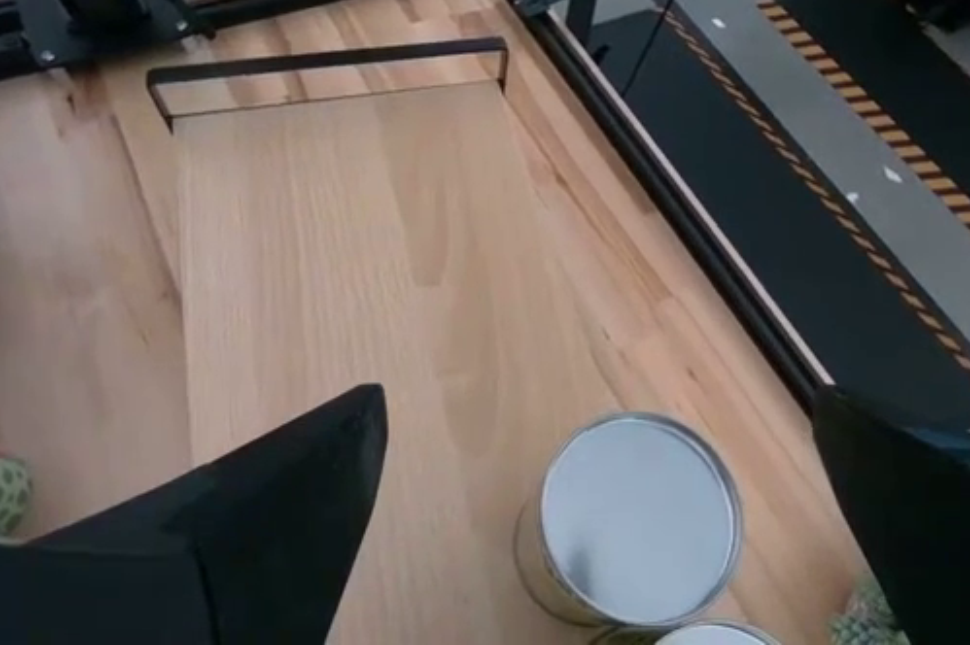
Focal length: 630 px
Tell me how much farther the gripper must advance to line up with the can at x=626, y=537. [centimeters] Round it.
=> ~7cm
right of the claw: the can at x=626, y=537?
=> yes
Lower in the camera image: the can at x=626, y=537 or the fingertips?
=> the can at x=626, y=537
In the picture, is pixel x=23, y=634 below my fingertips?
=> yes
